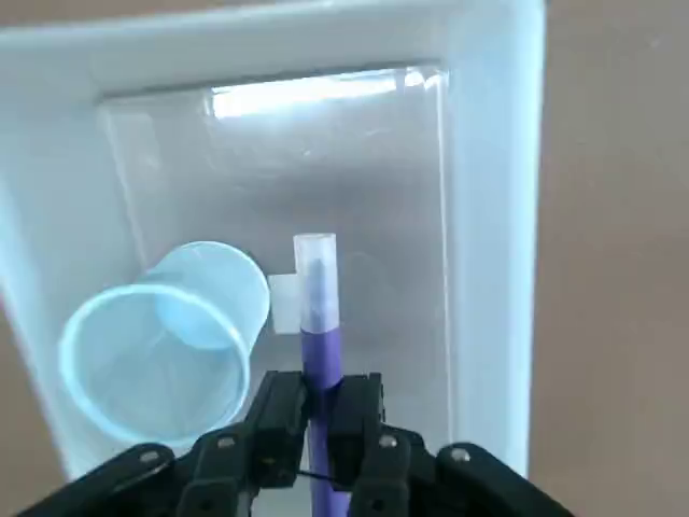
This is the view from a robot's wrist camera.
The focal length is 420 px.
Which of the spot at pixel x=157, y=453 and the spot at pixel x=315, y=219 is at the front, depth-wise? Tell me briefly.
The spot at pixel x=157, y=453 is closest.
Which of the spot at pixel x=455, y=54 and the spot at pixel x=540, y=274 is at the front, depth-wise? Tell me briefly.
The spot at pixel x=455, y=54 is closest.
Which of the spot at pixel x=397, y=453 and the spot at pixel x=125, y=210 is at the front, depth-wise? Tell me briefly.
The spot at pixel x=397, y=453 is closest.
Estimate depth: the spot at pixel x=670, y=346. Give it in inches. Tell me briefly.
Estimated at 13 inches.
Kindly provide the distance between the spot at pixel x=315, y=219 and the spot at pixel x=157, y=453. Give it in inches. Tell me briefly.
Roughly 8 inches.
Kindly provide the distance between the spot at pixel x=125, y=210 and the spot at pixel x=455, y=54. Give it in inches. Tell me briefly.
That's roughly 9 inches.
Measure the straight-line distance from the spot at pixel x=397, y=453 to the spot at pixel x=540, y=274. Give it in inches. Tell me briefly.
I'd say 10 inches.
